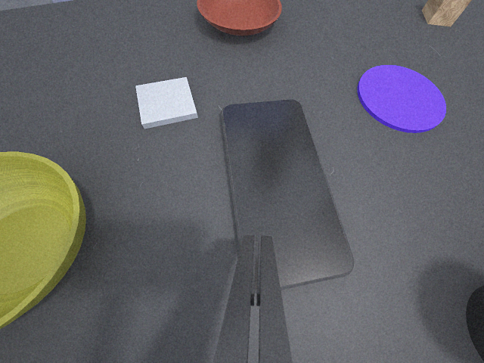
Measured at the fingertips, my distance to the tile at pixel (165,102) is 6 inches.
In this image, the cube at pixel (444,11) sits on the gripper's right.
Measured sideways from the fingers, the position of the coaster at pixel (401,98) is 6 inches right.
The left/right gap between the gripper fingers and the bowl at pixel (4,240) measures 6 inches left.
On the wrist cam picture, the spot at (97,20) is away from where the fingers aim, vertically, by 5 inches up.
